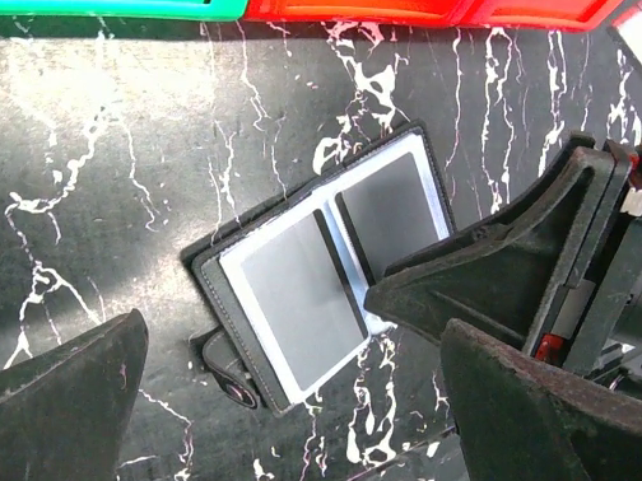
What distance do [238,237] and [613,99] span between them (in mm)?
332

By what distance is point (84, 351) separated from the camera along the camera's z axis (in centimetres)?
10.9

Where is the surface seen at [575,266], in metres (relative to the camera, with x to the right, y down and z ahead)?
(0.094, 0.010, 0.189)

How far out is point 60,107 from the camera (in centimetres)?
19.5

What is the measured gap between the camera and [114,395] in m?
0.123

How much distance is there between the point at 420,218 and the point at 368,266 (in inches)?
1.78

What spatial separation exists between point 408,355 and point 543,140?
182 mm

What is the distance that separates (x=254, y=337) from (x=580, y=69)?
309mm

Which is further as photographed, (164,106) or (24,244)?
(164,106)

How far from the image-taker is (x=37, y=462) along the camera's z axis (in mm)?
86

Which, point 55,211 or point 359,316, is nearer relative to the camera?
point 55,211

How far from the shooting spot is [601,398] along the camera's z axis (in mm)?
89

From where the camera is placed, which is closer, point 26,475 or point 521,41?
point 26,475

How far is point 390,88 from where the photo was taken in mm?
284

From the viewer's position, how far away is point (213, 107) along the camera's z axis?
0.230m

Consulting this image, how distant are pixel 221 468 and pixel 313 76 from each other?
0.212 meters

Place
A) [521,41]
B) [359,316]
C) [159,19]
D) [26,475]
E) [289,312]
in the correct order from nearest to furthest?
[26,475], [159,19], [289,312], [359,316], [521,41]

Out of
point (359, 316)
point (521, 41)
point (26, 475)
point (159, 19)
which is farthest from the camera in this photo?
point (521, 41)

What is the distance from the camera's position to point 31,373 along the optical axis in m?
0.095

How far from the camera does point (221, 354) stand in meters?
0.249

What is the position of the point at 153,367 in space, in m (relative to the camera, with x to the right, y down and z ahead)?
(-0.080, 0.060, 0.231)

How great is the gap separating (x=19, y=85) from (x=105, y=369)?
13.0cm

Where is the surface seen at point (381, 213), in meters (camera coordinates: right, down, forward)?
(0.033, -0.015, 0.280)
